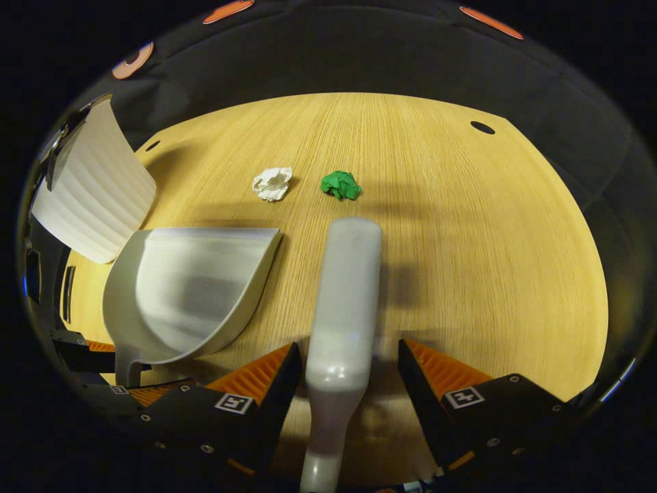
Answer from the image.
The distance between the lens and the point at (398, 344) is 13.3 centimetres.
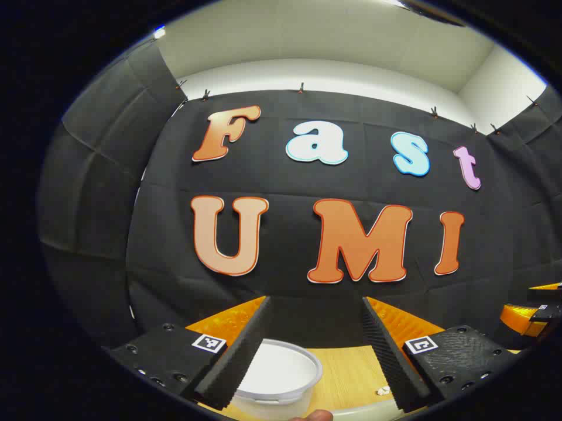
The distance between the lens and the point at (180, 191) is 64.5 centimetres.
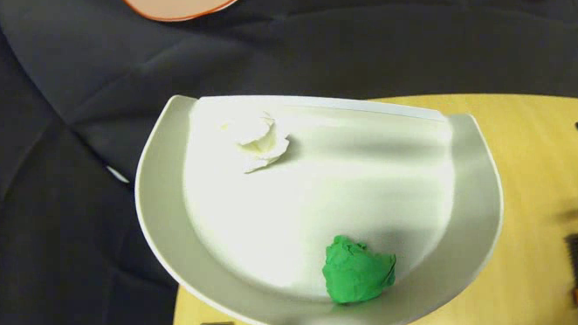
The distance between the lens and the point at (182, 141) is 18.5 centimetres.
